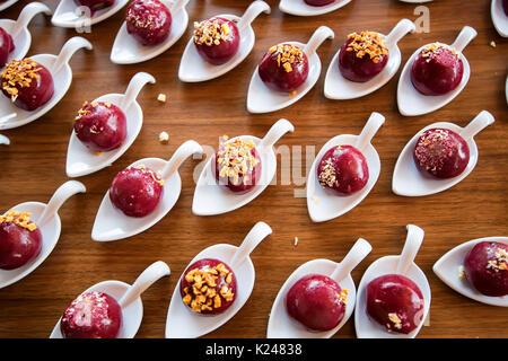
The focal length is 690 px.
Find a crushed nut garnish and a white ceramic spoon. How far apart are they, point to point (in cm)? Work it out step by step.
Crushed nut garnish: at (368, 45), depth ≈ 50.2 cm
White ceramic spoon: at (127, 298), depth ≈ 47.6 cm
Difference in the image plane ≈ 24.9 cm
Depth difference = 50.2 - 47.6 = 2.6 cm
Distance = √(difference in the image plane² + depth difference²) = √(24.9² + 2.6²) = 25.0 cm
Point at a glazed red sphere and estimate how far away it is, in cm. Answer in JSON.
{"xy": [316, 302], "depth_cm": 45.3}
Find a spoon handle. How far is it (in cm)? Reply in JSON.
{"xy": [410, 248], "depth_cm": 47.2}
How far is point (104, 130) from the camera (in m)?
0.50
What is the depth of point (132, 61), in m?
0.54
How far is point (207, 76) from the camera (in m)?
0.53
